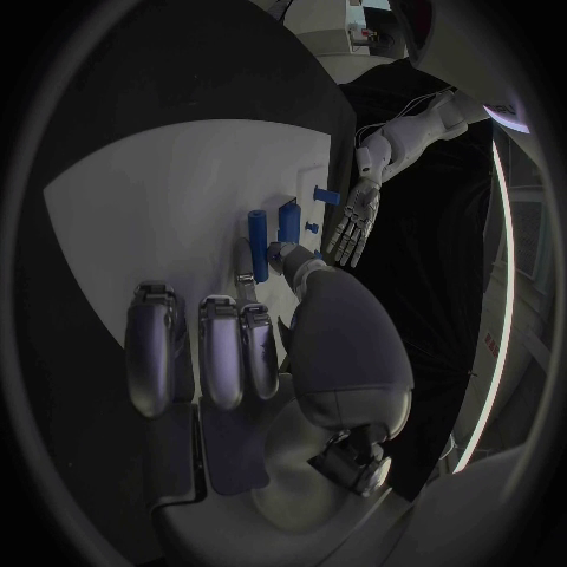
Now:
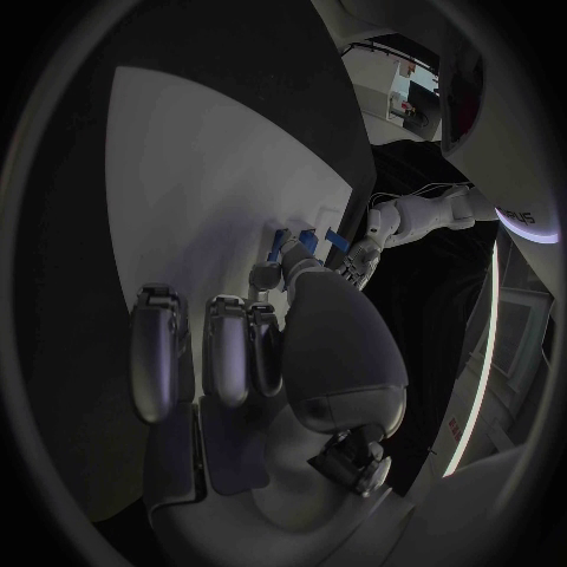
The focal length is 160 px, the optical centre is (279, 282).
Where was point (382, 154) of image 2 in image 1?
[355, 89]
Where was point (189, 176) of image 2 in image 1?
[142, 221]
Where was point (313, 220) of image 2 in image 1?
[293, 188]
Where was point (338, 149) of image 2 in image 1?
[300, 104]
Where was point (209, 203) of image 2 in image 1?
[172, 233]
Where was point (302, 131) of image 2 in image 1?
[249, 106]
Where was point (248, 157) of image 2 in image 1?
[195, 166]
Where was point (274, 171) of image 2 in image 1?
[230, 163]
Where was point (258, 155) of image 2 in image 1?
[205, 157]
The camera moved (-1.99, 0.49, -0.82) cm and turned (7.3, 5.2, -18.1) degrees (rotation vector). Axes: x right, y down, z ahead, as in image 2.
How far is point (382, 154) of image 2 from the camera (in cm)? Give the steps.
Same point in image 1: (355, 89)
Lens distortion: too large to triangulate
Depth by eye: about 101.8 cm
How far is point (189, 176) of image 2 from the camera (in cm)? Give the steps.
Same point in image 1: (142, 221)
Lens distortion: too large to triangulate
Depth by eye: about 6.9 cm
